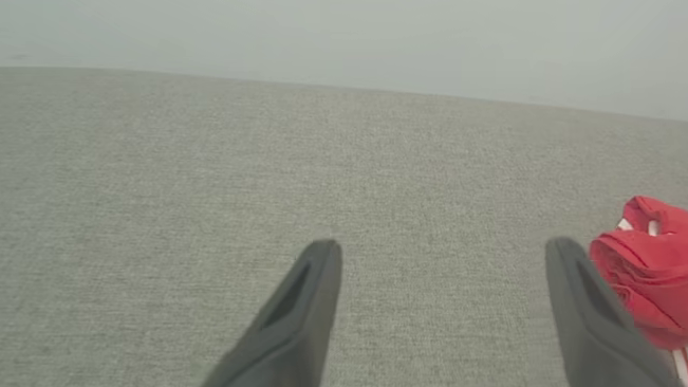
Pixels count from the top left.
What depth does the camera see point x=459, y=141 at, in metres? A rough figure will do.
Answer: 0.39
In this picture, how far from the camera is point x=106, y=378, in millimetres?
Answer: 217
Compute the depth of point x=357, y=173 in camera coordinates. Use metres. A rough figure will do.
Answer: 0.34
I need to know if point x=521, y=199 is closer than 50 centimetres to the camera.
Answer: Yes.
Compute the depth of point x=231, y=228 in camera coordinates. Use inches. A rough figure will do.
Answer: 11
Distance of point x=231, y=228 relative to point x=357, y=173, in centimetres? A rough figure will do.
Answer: 9
